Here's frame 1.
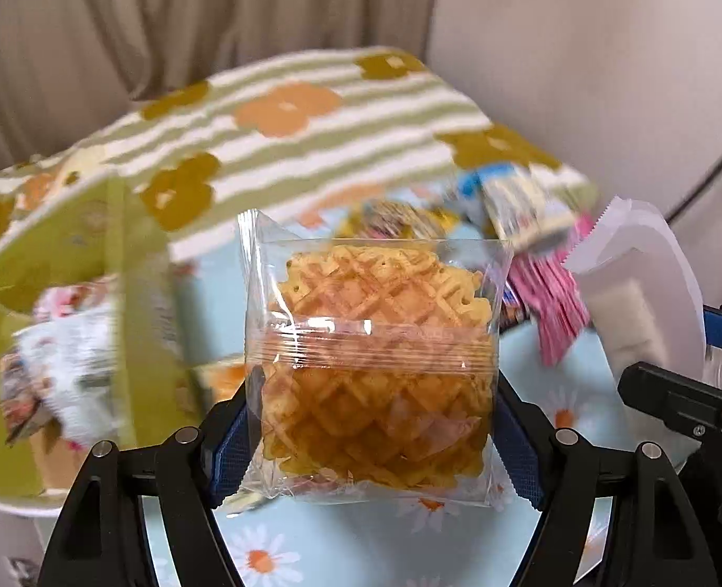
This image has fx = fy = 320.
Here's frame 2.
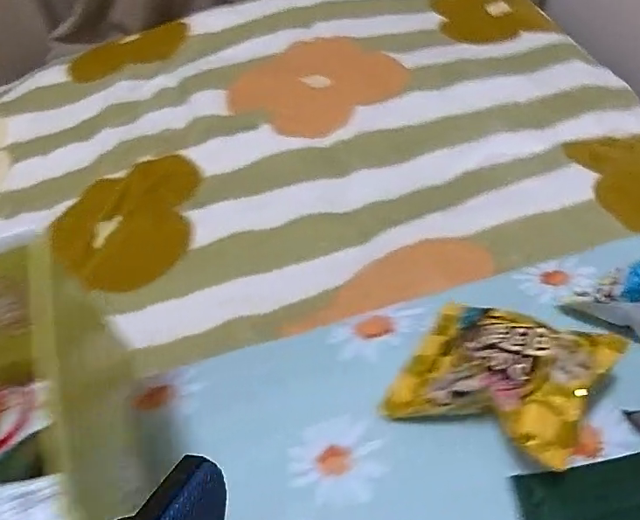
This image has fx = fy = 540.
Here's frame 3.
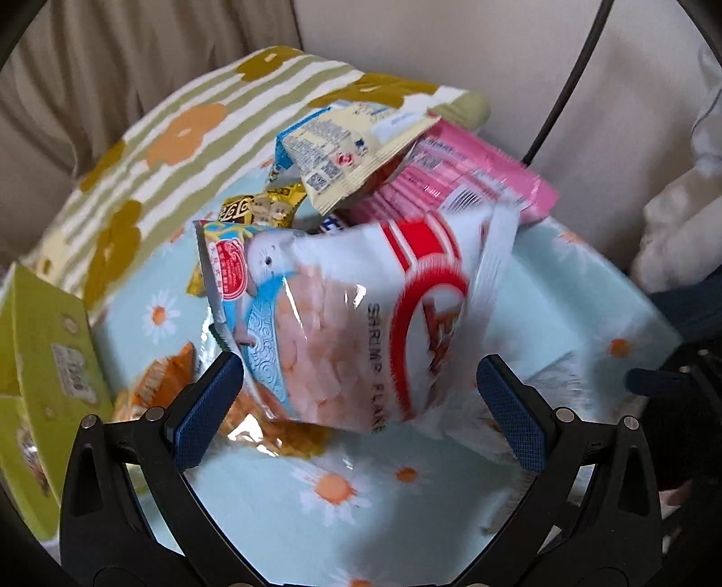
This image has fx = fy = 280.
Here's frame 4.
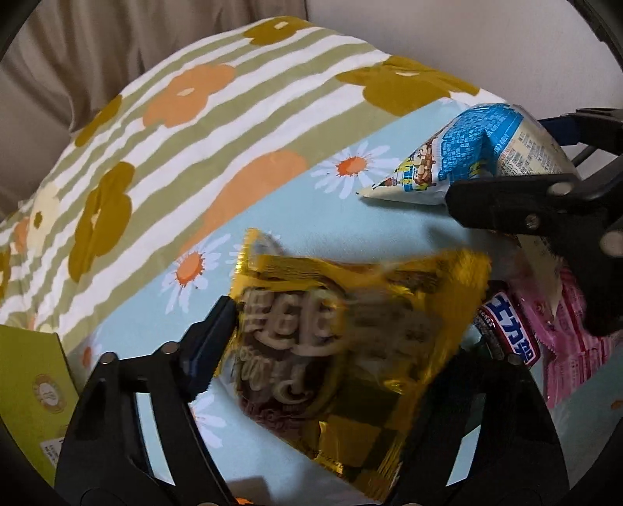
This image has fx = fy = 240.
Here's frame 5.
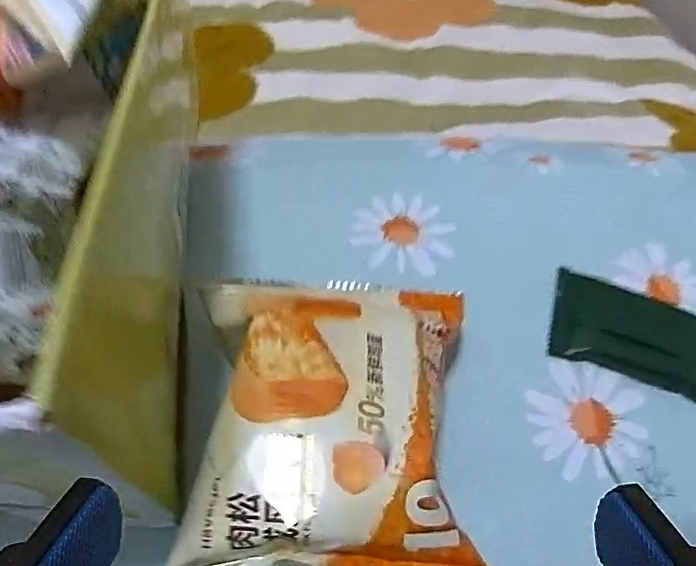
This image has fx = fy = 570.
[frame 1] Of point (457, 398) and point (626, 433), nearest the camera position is point (457, 398).
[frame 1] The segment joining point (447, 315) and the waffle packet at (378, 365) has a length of 24 mm.
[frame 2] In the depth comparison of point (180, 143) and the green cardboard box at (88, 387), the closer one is the green cardboard box at (88, 387).
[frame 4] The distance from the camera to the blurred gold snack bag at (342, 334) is 69 mm.
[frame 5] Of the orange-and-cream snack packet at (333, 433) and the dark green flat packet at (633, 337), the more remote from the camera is the dark green flat packet.
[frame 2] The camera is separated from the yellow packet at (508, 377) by 243 mm.
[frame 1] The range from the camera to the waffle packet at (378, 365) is 86 mm.
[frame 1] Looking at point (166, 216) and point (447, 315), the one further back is point (166, 216).
